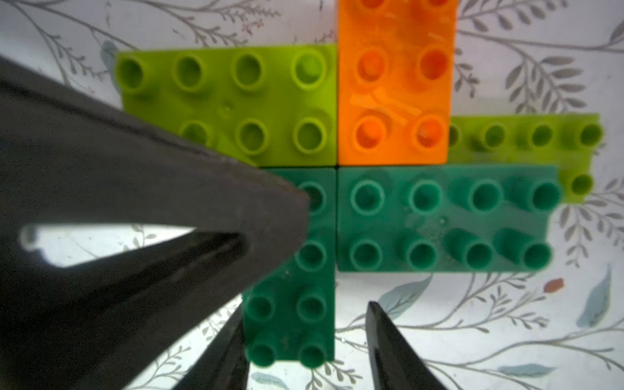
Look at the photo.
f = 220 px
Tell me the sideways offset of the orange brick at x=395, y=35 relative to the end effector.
My estimate is 2.6 cm right.
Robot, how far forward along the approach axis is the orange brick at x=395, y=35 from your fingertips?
Roughly 1.9 cm.
